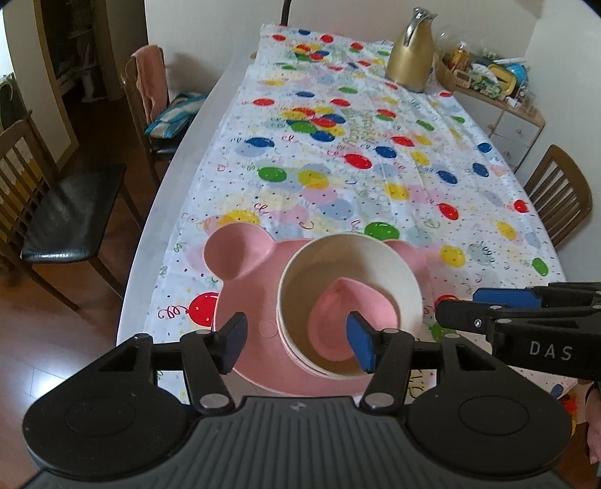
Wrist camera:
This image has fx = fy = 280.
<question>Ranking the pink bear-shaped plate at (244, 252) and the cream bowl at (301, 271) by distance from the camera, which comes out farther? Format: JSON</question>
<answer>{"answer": "pink bear-shaped plate"}</answer>
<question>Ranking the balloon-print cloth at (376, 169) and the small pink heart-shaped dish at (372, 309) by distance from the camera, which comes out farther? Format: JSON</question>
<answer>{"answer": "balloon-print cloth"}</answer>
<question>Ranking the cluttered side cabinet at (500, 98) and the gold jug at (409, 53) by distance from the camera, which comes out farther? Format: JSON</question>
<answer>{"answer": "cluttered side cabinet"}</answer>
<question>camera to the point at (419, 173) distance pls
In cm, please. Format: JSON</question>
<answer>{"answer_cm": 48.7}</answer>
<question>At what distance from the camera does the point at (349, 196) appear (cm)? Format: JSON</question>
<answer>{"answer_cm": 42.9}</answer>
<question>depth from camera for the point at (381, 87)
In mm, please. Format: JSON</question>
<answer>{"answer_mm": 701}</answer>
